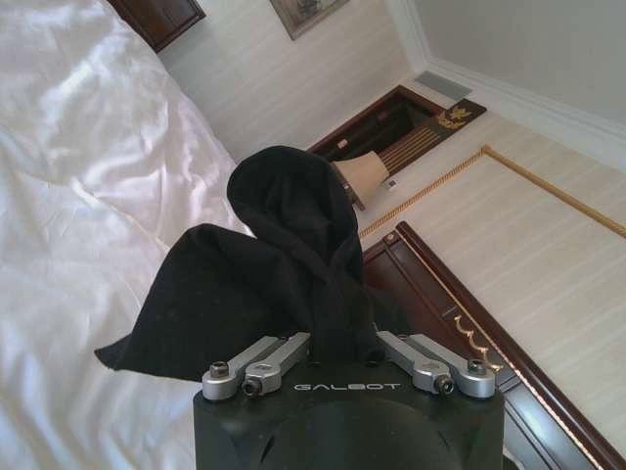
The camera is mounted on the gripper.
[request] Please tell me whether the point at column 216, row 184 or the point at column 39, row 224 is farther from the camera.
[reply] The point at column 216, row 184.
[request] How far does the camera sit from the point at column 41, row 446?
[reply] 10.4 inches.
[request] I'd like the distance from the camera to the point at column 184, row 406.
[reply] 16.1 inches.
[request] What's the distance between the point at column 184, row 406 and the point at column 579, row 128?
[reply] 113.6 inches.
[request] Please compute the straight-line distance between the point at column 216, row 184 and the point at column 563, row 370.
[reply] 65.6 inches.
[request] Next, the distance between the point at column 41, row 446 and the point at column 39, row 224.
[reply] 8.6 inches.
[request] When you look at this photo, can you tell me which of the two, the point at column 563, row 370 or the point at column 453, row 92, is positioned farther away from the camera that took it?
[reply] The point at column 453, row 92.
